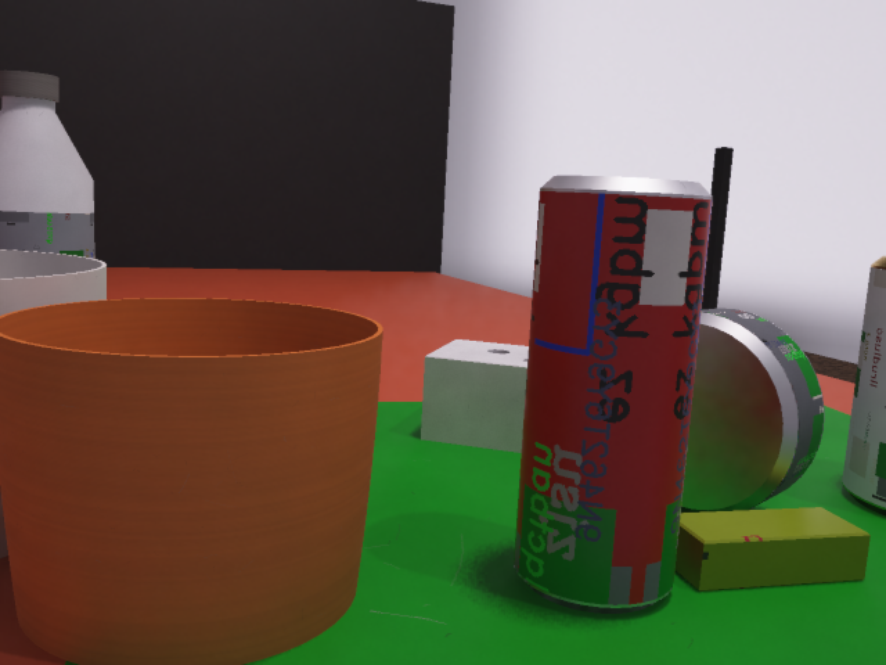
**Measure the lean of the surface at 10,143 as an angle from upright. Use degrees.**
~28 deg

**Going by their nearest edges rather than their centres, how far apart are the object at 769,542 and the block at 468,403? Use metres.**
~0.123 metres

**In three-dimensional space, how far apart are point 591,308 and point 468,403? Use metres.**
~0.193 metres

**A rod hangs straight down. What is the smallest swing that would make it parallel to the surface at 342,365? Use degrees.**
~1 deg

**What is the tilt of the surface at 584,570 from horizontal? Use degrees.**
~90 deg

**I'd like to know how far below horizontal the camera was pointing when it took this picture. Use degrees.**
~9 deg

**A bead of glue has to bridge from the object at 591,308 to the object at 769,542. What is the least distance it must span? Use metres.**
~0.007 metres

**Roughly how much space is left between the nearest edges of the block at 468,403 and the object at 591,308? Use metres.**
~0.114 metres

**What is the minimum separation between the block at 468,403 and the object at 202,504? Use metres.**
~0.133 metres

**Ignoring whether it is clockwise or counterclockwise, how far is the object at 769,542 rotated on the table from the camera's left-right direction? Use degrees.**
~14 deg

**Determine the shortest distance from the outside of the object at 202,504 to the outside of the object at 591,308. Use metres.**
~0.048 metres

